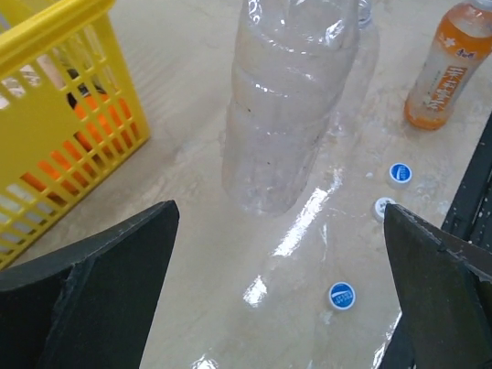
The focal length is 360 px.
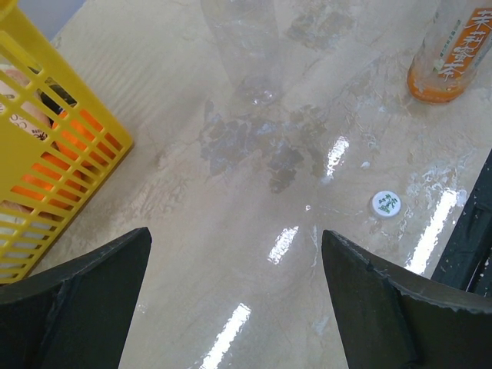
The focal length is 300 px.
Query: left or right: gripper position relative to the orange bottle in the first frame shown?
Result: left
